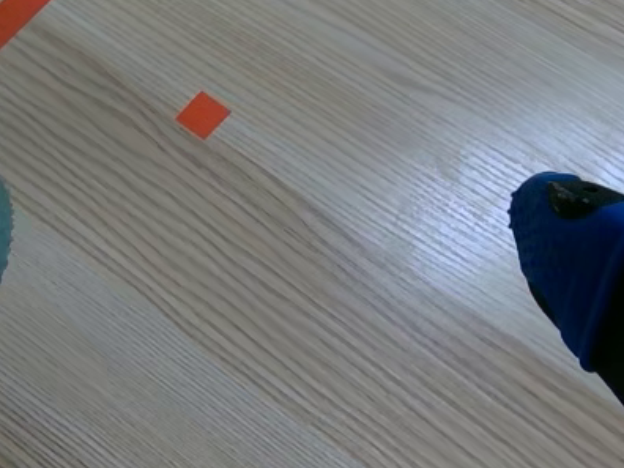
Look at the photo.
Query: Estimate the camera's range to the surface at (142, 256). Tell me briefly.
Result: From the viewpoint of this photo, the surface at (142, 256) is 283 mm away.
Query: Is the separation between the surface at (57, 330) and the camera under 200 mm?
Result: nope
Query: how far the surface at (240, 443) from the surface at (120, 303)
Tell me briefly.
Result: A string stretched from the surface at (240, 443) to the surface at (120, 303) would measure 80 mm.
Query: Please verify whether the lens is less than 140 mm from the surface at (120, 303).
Result: nope
